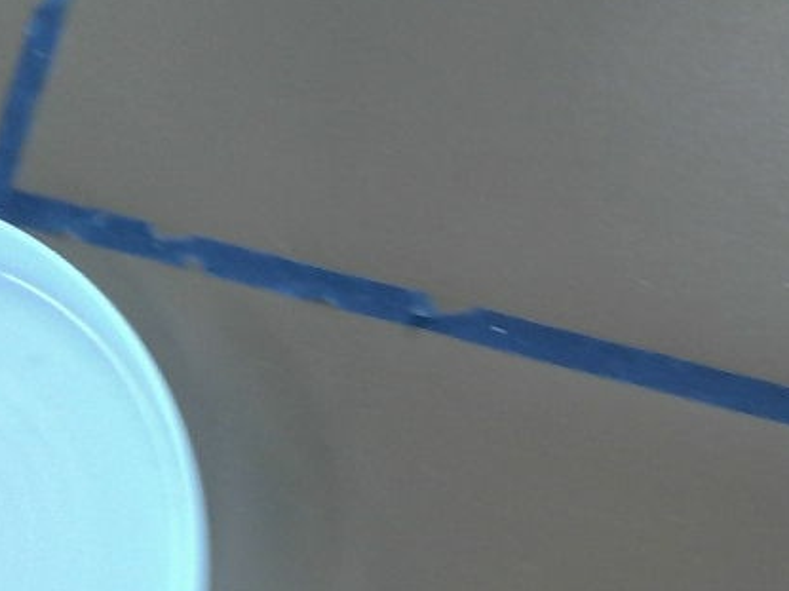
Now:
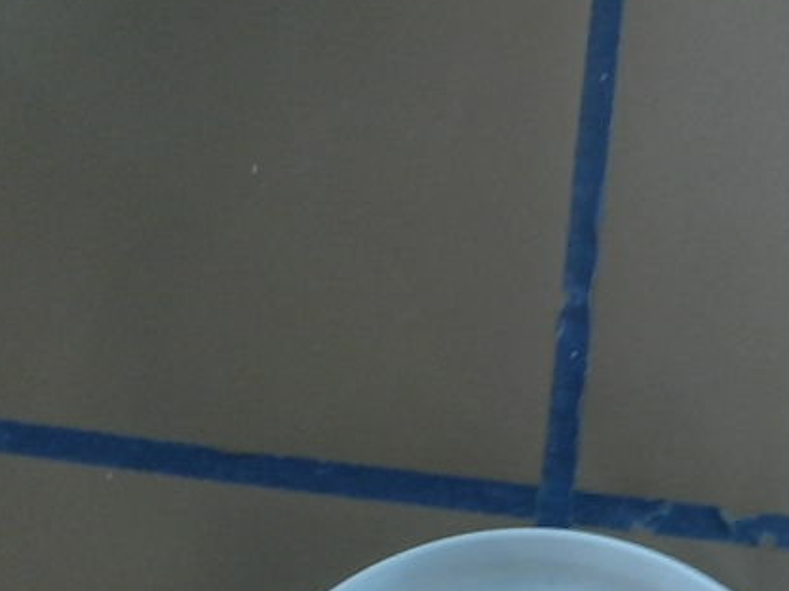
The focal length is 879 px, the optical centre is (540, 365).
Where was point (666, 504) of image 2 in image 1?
[100, 214]
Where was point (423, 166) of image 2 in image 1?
out of view
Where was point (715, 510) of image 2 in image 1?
[146, 226]
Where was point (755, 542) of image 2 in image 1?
[181, 263]
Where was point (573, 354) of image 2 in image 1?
[40, 53]
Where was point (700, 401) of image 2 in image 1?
[156, 116]
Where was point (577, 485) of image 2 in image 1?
[14, 183]
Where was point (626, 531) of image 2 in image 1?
[56, 235]
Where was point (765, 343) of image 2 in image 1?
[235, 64]
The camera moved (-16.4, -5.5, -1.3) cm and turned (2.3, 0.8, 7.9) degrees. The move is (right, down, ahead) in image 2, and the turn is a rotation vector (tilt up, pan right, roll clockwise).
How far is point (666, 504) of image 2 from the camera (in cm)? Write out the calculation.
In image 1: (100, 214)
Lens distortion: small
With the camera's turn undone = (100, 214) rotated by (-2.3, -0.8, -7.9) degrees = (72, 312)
Shift in x = 72 - 666 = -594 px
Pixels from centre = 72 - 540 = -468 px
Depth = (focal length * move right - pixels from centre * move ahead) / shift = (879 * (-16.4) - (-468) * (-1.3)) / (-594) = (-14415.6 - 608.4) / (-594) = -15024 / (-594) = 25.3 cm
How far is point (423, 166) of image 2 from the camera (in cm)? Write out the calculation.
In image 1: out of view, so can't triangulate
Estimated depth: about 27.3 cm
